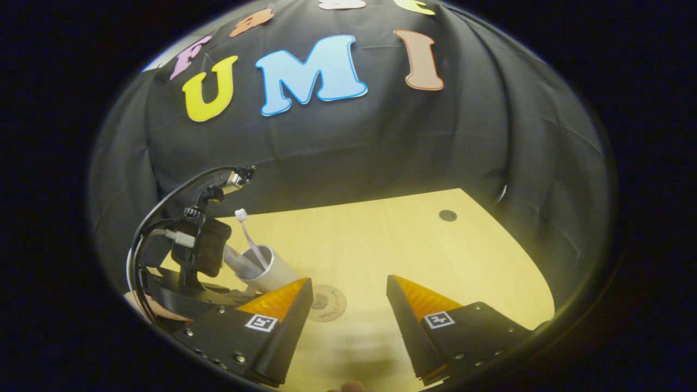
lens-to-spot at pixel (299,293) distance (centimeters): 11.3
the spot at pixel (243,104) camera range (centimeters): 45.4
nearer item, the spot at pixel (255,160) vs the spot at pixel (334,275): spot at pixel (334,275)
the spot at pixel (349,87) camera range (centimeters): 41.7
